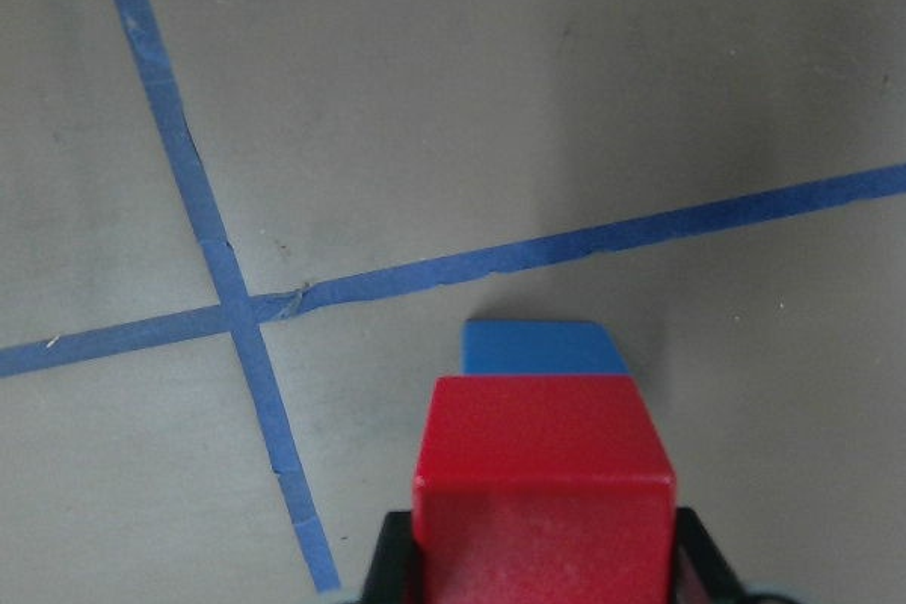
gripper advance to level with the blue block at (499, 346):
6.2 cm
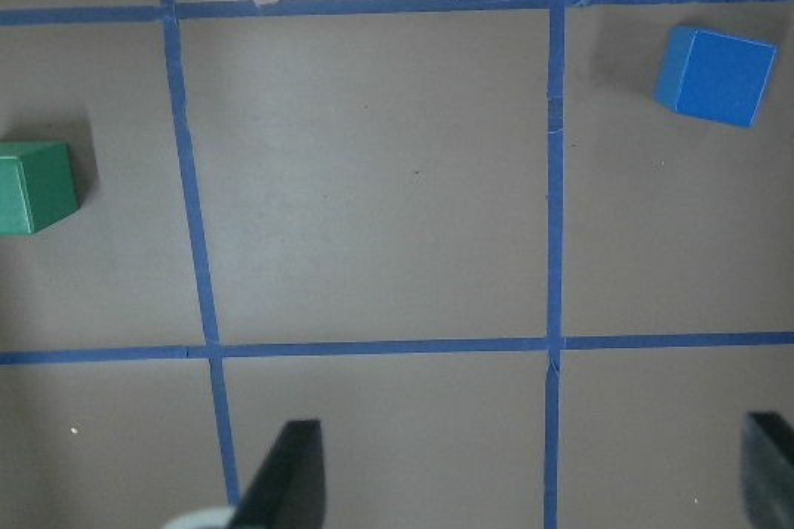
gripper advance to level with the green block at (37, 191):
27.1 cm
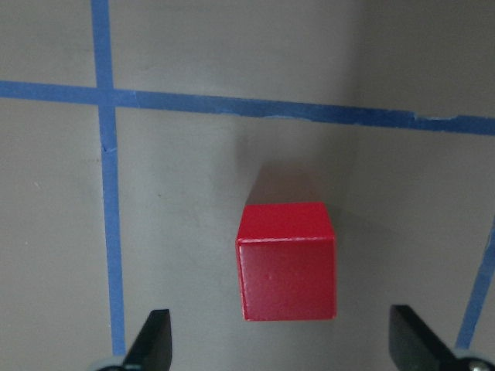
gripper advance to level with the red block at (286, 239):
1.7 cm
